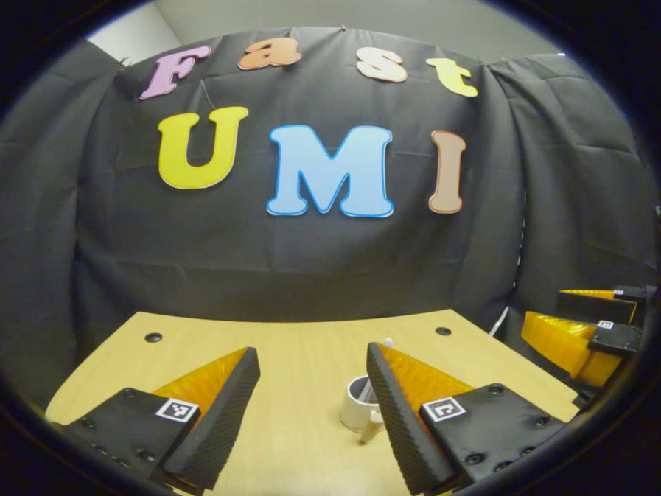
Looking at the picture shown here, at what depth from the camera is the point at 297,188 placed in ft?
2.27

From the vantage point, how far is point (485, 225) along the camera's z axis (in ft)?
2.55

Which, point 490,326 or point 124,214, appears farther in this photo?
point 490,326

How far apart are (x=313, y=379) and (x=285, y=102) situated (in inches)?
36.54

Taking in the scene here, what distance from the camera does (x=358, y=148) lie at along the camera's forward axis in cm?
69.9

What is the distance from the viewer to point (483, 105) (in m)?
0.67

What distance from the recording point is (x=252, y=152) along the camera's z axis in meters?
0.65

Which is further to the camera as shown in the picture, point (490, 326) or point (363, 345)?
point (490, 326)

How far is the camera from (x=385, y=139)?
708 millimetres

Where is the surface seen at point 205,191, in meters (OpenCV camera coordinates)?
(-0.392, -0.203, 0.648)

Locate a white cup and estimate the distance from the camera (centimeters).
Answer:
(357, 413), 29.2 centimeters

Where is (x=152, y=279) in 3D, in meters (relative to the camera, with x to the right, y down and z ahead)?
(-0.623, 0.126, 0.647)

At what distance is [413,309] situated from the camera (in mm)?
825

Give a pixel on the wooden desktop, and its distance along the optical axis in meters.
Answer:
(286, 362), 0.532 meters

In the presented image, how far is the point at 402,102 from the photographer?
698 mm

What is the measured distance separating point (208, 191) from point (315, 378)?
679 mm

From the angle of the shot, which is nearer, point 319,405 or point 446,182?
point 319,405

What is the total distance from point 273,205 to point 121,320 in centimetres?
83.2

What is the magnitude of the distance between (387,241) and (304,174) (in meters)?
0.36
